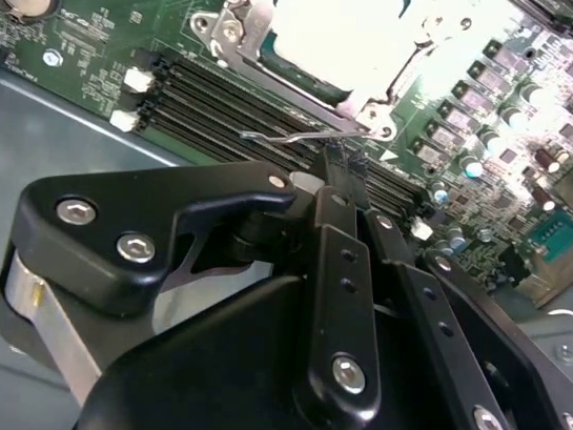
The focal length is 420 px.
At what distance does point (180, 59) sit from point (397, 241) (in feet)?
0.404

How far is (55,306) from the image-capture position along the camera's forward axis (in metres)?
0.070

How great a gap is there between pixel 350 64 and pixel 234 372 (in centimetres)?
14.1

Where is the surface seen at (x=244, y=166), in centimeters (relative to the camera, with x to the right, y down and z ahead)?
(-1.1, -1.3, 11.2)

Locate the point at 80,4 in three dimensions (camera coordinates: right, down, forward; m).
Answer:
(-0.085, -0.087, 0.172)

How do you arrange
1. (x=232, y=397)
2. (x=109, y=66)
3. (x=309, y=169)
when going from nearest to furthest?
(x=232, y=397) < (x=309, y=169) < (x=109, y=66)

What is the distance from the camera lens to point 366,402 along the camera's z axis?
0.061m

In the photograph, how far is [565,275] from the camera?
0.669ft

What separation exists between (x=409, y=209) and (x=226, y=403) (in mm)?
167

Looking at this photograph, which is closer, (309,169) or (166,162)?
(309,169)

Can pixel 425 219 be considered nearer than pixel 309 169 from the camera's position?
No

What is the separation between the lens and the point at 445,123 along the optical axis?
0.614 ft

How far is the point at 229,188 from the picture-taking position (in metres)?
0.100

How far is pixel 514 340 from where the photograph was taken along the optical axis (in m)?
0.095

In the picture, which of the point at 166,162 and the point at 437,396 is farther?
the point at 166,162

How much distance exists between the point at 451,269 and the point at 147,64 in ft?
0.450

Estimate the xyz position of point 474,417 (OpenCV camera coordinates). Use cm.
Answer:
(2.9, 3.2, 6.4)

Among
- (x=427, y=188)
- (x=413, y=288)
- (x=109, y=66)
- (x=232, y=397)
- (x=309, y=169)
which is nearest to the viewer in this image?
(x=232, y=397)

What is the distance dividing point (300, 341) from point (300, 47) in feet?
0.431

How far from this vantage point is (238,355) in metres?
0.067

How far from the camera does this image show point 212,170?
0.103 m

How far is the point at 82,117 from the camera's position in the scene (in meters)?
0.195

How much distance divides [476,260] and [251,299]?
7.56 inches
